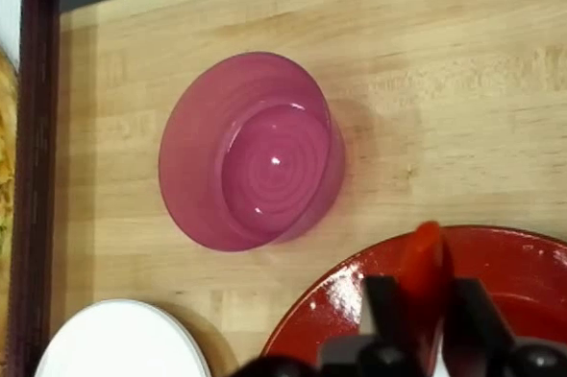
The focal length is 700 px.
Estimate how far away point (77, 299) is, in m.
0.524
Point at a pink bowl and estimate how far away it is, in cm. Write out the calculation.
Position in the image: (251, 144)
Edges: (208, 69), (284, 240)
Apparent size = sqrt((284 - 208)^2 + (240 - 69)^2) = 187 px
Real size ≈ 11.3 cm
Depth = focal length * real size / apparent size = 700 * 11.3 / 187 = 42.3 cm
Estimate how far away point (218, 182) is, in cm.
45.5
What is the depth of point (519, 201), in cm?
37.4
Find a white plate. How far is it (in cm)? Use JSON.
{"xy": [123, 372], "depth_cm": 48.0}
